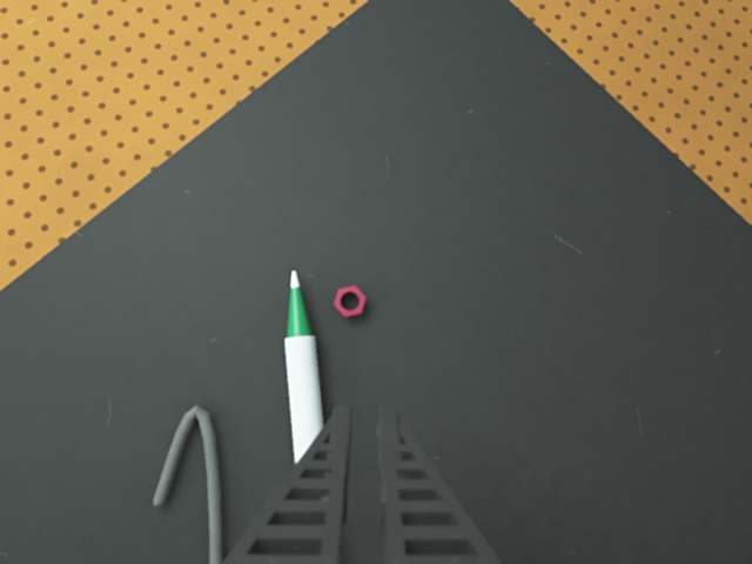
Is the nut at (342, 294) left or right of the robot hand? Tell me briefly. Left for the nut at (342, 294).
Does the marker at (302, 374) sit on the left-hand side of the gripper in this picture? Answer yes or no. Yes.
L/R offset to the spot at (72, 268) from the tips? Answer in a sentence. It's 13.4cm to the left.
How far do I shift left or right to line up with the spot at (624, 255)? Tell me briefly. Probably 12.7cm to the right.
